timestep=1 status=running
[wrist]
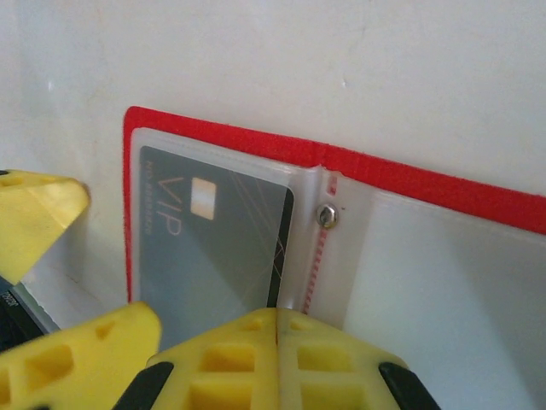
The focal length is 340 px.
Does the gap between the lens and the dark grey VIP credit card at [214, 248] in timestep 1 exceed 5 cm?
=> Yep
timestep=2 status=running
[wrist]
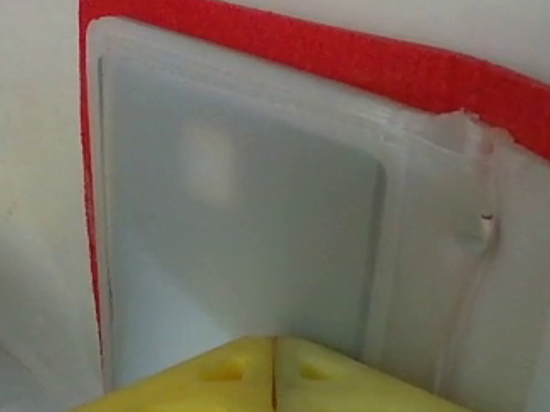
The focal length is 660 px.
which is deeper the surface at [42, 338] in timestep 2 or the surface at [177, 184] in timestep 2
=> surface at [42, 338] in timestep 2
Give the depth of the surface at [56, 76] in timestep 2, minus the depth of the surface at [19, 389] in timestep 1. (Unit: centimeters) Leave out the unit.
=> 5.6
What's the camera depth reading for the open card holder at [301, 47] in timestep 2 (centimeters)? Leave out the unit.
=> 8.6
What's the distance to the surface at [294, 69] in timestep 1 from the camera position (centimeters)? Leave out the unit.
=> 8.9
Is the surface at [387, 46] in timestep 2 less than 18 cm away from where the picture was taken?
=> Yep
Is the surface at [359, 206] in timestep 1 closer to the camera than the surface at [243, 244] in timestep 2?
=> Yep
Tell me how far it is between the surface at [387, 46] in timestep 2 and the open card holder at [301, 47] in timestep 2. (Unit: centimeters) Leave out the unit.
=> 1.3
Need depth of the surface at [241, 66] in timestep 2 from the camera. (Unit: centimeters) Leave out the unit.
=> 9.1
